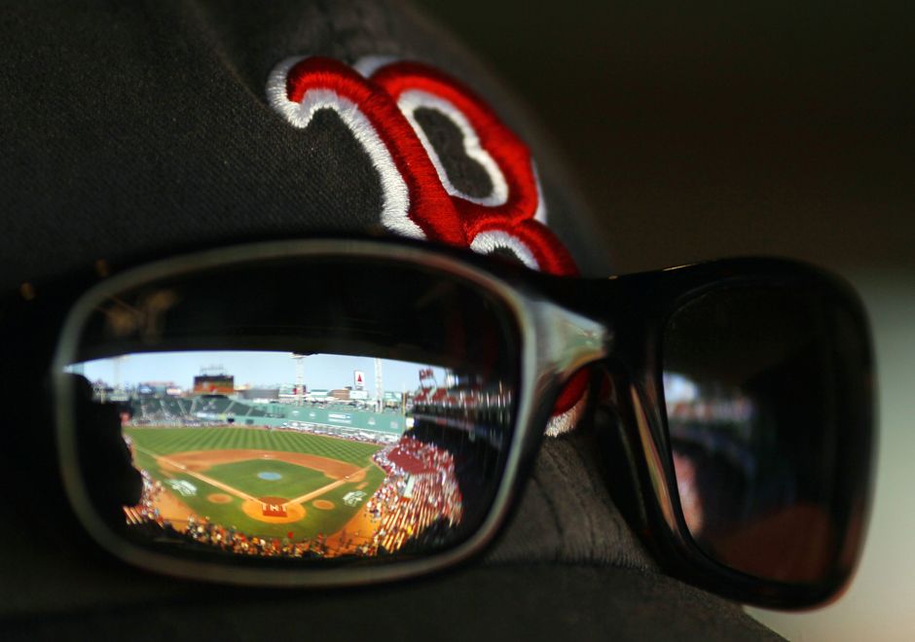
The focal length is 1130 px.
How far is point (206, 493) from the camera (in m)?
0.14
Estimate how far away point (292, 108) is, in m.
0.15
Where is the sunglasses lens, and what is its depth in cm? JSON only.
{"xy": [295, 410], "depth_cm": 14.6}
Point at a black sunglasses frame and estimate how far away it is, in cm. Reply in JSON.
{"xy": [632, 407], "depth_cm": 16.6}
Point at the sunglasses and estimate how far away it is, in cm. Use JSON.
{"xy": [461, 413], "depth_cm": 15.2}
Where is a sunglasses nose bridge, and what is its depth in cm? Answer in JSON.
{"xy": [565, 339], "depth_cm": 15.7}
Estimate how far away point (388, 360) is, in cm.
15.0
